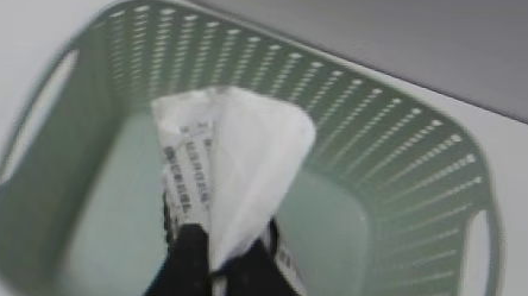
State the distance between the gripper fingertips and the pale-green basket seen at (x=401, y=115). My estimate: 0.185 meters.
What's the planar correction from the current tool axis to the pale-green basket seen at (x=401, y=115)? Move the gripper 0.090 meters to the right and 0.027 meters down.
